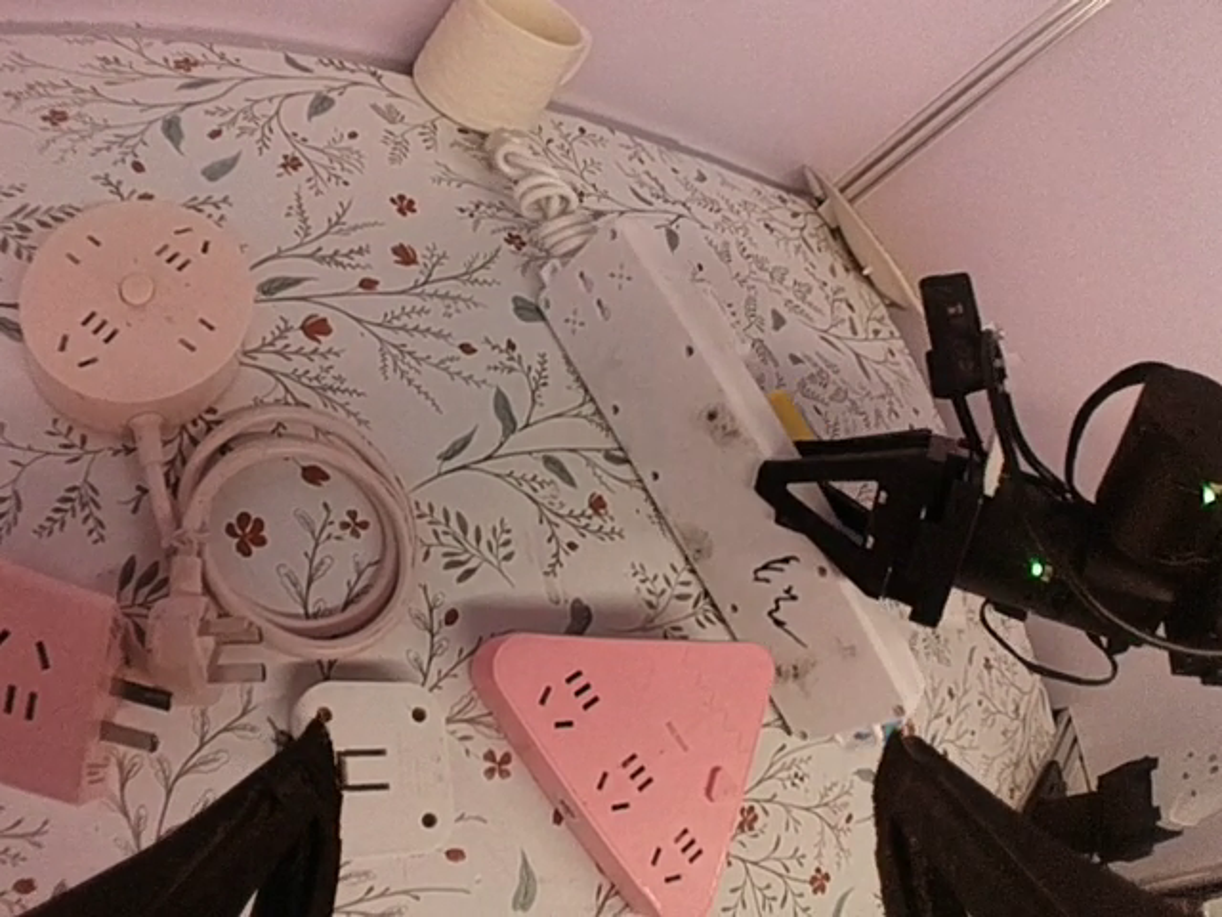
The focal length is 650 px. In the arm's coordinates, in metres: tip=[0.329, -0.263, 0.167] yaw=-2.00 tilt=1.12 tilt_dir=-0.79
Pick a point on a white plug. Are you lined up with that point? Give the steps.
White plug: at (384, 725)
Spot straight below the gripper: (359, 784)
Error right in the image: about 0.007 m
Error up in the image: about 0.023 m
Image right, in the arm's axes = (cos(yaw), sin(yaw)) = (cos(-2.00), sin(-2.00)) = (-0.416, -0.909)
Image up, in the arm's axes = (-sin(yaw), cos(yaw)) = (0.909, -0.416)
Move = error right * image right + error up * image up = 0.007 * (-0.416, -0.909) + 0.023 * (0.909, -0.416) = (0.018, -0.016) m
New position = tip + move = (0.329, -0.263) + (0.018, -0.016) = (0.347, -0.279) m
Length of the move = sqrt(0.018^2 + (-0.016)^2) = 0.024 m
Lined up (within 0.02 m)? 0.024 >= 0.02, so no
